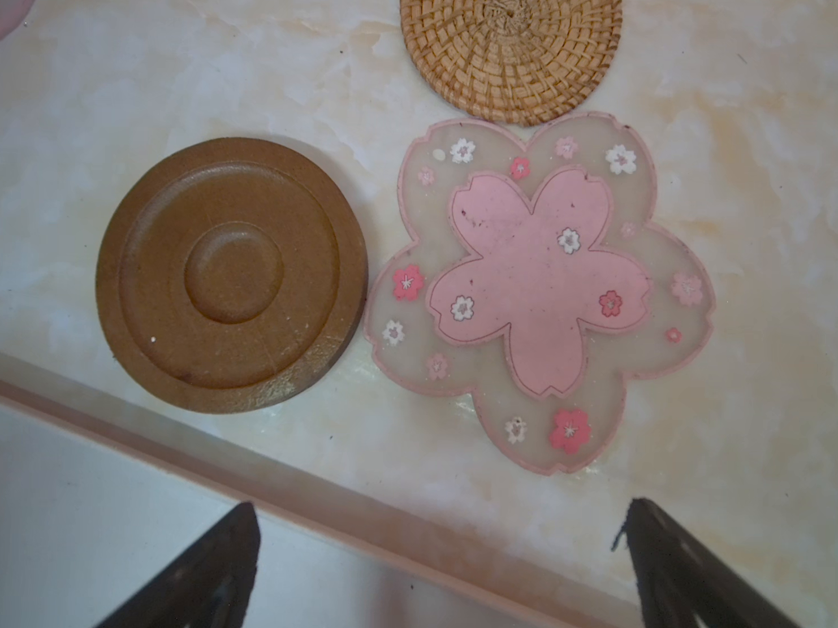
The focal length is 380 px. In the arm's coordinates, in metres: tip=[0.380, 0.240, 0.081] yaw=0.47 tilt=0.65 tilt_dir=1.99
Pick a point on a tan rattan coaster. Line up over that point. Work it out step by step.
Tan rattan coaster: pixel (510, 46)
Going straight down, the gripper lands at: (434, 470)
Gap right in the image ≈ 0.034 m
Gap up in the image ≈ 0.184 m
Image right, in the arm's axes = (cos(yaw), sin(yaw)) = (cos(0.47), sin(0.47)) = (0.892, 0.453)
Image up, in the arm's axes = (-sin(yaw), cos(yaw)) = (-0.453, 0.892)
Move = gap right × image right + gap up × image up = 0.034 × (0.892, 0.453) + 0.184 × (-0.453, 0.892) = (-0.053, 0.180) m
Goal = tip + move = (0.380, 0.240) + (-0.053, 0.180) = (0.327, 0.420) m
Distance to move = √((-0.053)² + 0.180²) = 0.188 m
Lined up already (within 0.02 m)? 0.188 ≥ 0.02, so no
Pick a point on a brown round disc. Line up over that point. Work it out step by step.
Brown round disc: pixel (231, 258)
Going straight down, the gripper lands at: (434, 470)
Gap right in the image ≈ -0.090 m
Gap up in the image ≈ 0.082 m
Image right, in the arm's axes = (cos(yaw), sin(yaw)) = (cos(0.47), sin(0.47)) = (0.892, 0.453)
Image up, in the arm's axes = (-sin(yaw), cos(yaw)) = (-0.453, 0.892)
Move = gap right × image right + gap up × image up = -0.090 × (0.892, 0.453) + 0.082 × (-0.453, 0.892) = (-0.117, 0.032) m
Goal = tip + move = (0.380, 0.240) + (-0.117, 0.032) = (0.263, 0.272) m
Distance to move = √((-0.117)² + 0.032²) = 0.121 m
Lined up already (within 0.02 m)? 0.121 ≥ 0.02, so no
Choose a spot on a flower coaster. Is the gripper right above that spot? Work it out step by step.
Flower coaster: pixel (540, 296)
Going straight down, the gripper lands at: (434, 470)
Gap right in the image ≈ 0.047 m
Gap up in the image ≈ 0.069 m
Image right, in the arm's axes = (cos(yaw), sin(yaw)) = (cos(0.47), sin(0.47)) = (0.892, 0.453)
Image up, in the arm's axes = (-sin(yaw), cos(yaw)) = (-0.453, 0.892)
Move = gap right × image right + gap up × image up = 0.047 × (0.892, 0.453) + 0.069 × (-0.453, 0.892) = (0.011, 0.083) m
Goal = tip + move = (0.380, 0.240) + (0.011, 0.083) = (0.391, 0.323) m
Distance to move = √(0.011² + 0.083²) = 0.084 m
Lined up (within 0.02 m)? 0.084 ≥ 0.02, so no
